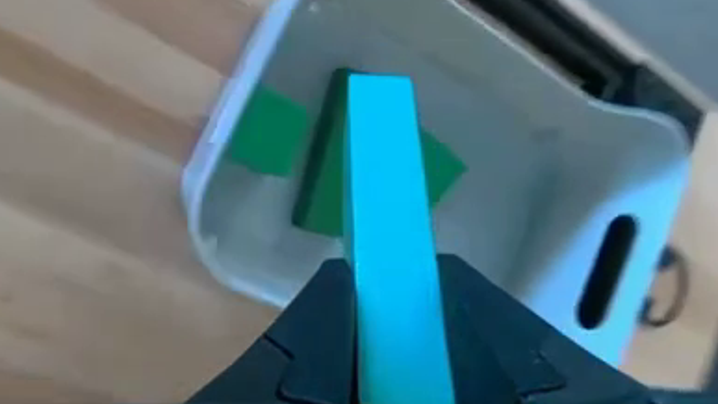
Tell me whether point 193,291 is closer to the camera than point 401,397.
no

Point 438,280 is how far from the camera? Reply in plain English.
The camera is 3.8 inches from point 438,280.

Which one is closer to the lens, point 371,332 or point 240,273, in this image? Reply in plain English.
Point 371,332 is the nearer one.

Point 119,312 is it farther from camera than the green bar at 390,234?
yes

